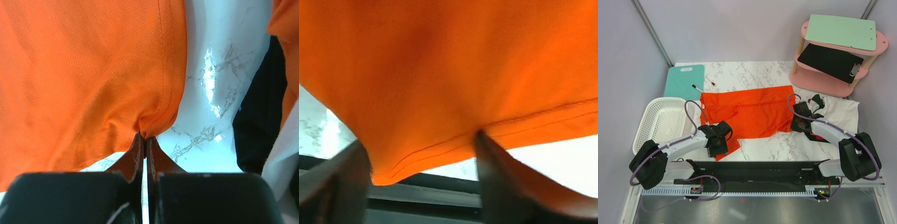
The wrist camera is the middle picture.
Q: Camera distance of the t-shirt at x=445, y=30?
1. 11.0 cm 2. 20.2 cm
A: 1. 11.0 cm
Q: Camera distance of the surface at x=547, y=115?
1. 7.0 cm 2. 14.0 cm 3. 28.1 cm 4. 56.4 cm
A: 2. 14.0 cm
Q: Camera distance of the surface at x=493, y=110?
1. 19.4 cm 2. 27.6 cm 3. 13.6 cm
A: 3. 13.6 cm
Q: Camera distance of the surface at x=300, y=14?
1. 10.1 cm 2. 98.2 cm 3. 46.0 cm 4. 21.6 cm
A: 1. 10.1 cm
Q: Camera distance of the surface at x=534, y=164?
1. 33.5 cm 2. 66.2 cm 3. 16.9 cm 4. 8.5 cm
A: 3. 16.9 cm
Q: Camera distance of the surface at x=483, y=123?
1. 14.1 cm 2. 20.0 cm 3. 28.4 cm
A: 1. 14.1 cm
